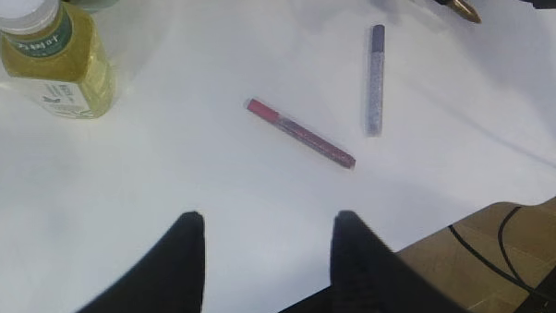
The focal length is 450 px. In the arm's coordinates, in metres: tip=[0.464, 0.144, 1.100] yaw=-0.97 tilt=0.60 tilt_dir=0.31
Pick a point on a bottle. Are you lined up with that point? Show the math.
Bottle: at (52, 53)
Where the gripper would land if lowered vertically: (196, 222)
Error right in the picture ≈ -0.109 m
Error up in the picture ≈ 0.112 m
Picture right, in the arm's axes = (cos(yaw), sin(yaw)) = (cos(-0.97), sin(-0.97)) = (0.565, -0.825)
Picture up, in the arm's axes = (-sin(yaw), cos(yaw)) = (0.825, 0.565)
Move = error right × picture right + error up × picture up = -0.109 × (0.565, -0.825) + 0.112 × (0.825, 0.565) = (0.031, 0.153) m
Goal = tip + move = (0.464, 0.144) + (0.031, 0.153) = (0.495, 0.297) m
Distance to move = √(0.031² + 0.153²) = 0.156 m
Lined up (within 0.02 m)? 0.156 ≥ 0.02, so no
